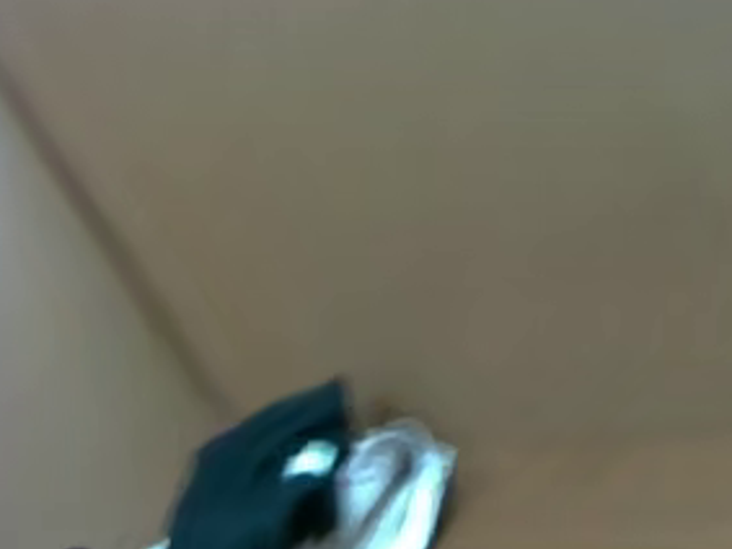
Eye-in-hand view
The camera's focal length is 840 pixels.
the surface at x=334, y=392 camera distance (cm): 86
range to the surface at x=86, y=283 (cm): 108
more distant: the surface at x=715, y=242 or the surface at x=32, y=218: surface at x=32, y=218
